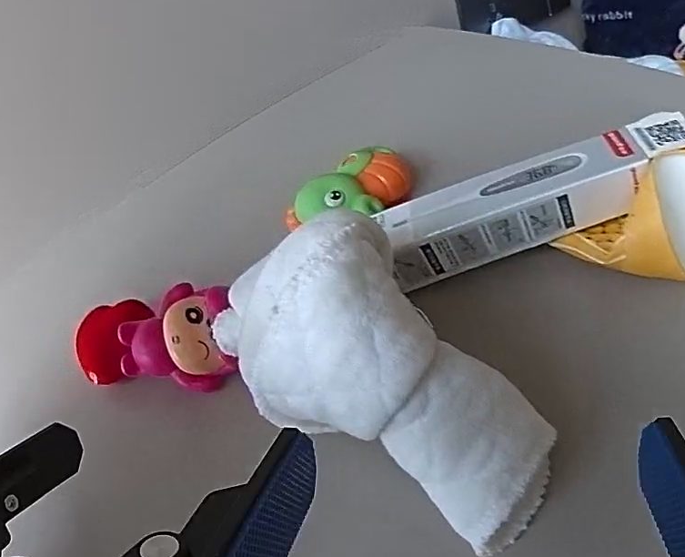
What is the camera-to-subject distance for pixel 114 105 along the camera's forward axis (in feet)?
1.26

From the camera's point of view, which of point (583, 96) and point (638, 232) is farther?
point (583, 96)

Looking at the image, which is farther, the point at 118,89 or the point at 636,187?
the point at 118,89

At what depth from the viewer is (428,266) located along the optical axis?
22.5 centimetres

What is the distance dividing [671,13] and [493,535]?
0.52 meters

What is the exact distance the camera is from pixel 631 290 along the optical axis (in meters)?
0.20

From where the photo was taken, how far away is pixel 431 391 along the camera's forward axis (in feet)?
0.50

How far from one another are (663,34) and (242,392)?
0.50 m

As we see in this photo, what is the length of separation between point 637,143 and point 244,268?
201mm

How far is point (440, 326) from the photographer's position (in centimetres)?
22.0

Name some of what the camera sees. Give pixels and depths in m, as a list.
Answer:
- pink doll [186,342]: 0.219 m
- long white box [522,215]: 0.205 m
- rolled white towel [368,369]: 0.150 m
- red heart [105,342]: 0.256 m
- yellow cup [669,227]: 0.181 m

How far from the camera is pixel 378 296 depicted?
6.15 inches

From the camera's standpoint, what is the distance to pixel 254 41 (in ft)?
1.38

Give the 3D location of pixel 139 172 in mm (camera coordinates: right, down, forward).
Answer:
(-163, -82, 417)

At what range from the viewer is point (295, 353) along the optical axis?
157 mm

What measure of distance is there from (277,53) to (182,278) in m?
0.23

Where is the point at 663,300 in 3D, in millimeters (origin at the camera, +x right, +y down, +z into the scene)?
(123, 8, 190)

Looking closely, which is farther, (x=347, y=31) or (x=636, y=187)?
(x=347, y=31)
